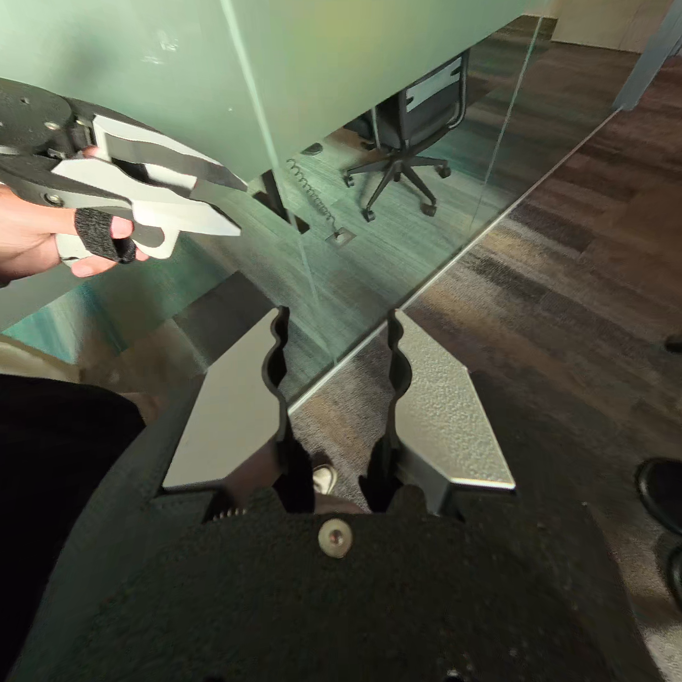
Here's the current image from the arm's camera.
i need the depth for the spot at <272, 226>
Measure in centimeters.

188.5 centimeters or so.

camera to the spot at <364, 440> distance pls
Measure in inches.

45.7 inches from the camera.

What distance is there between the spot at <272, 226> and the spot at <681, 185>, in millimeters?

It comes to 2422 millimeters.

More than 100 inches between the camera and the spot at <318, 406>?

no

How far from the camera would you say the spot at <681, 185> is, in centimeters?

Its depth is about 164.3 centimeters.

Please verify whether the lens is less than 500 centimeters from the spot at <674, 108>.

yes

